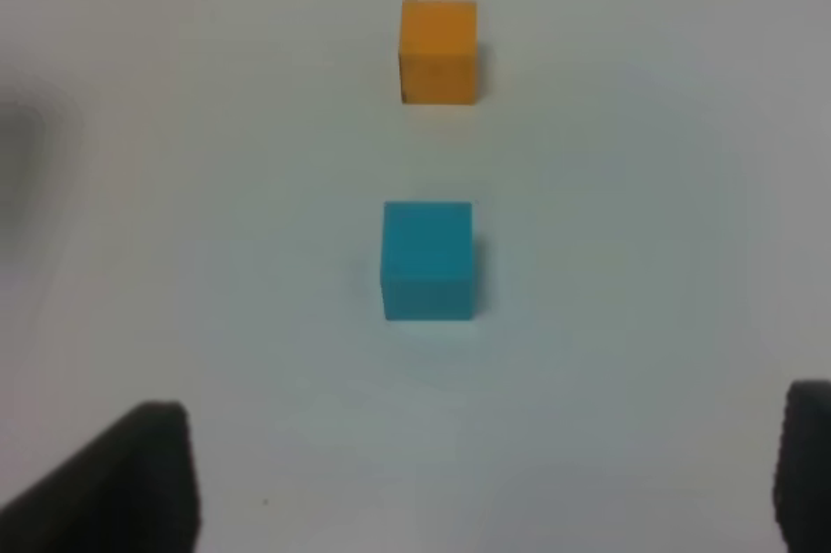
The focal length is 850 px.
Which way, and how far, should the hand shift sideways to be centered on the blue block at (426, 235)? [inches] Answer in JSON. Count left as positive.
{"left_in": 0.2}
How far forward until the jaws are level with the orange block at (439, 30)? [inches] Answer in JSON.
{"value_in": 14.4}
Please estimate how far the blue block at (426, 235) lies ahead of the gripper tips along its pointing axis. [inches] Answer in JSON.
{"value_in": 9.9}
